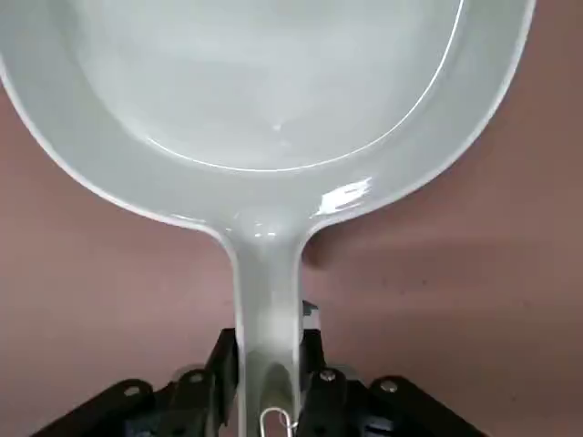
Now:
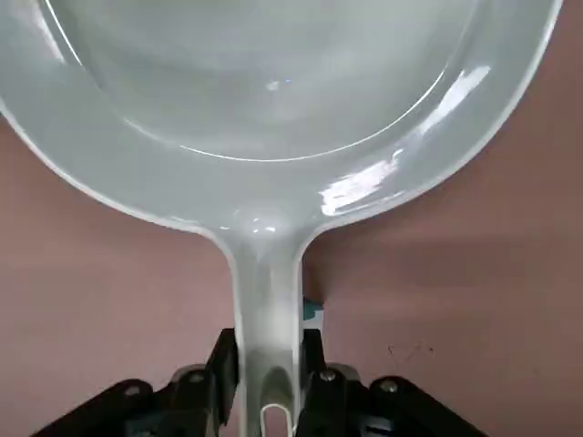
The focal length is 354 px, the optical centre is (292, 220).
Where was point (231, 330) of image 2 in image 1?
on the gripper
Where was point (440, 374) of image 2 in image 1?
[432, 309]
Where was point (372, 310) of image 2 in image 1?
[365, 242]
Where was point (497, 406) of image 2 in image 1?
[487, 342]
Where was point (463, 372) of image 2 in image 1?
[454, 307]
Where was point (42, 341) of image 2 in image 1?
[44, 279]
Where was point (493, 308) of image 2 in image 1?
[482, 239]
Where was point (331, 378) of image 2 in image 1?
on the gripper
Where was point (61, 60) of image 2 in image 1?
out of view
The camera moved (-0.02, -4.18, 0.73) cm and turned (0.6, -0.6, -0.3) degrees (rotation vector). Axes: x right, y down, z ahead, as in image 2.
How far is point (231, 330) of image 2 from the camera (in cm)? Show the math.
In image 1: it moves with the camera, so can't triangulate
Depth by eye ≈ 14.9 cm
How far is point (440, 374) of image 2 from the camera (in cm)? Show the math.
In image 1: (432, 309)
Lens distortion: small
Without the rotation = (432, 309) rotated by (-0.6, 0.6, 0.3) degrees = (436, 314)
Shift in y = 314 − 374 = -60 px
Pixels from centre = 314 − 220 = 94 px
Depth = (focal length × move down − pixels from centre × move ahead) / shift = (354 × (-4.18) − 94 × 0.73) / (-60) = (-1479.72 − 68.62) / (-60) = -1548.34 / (-60) = 25.8 cm
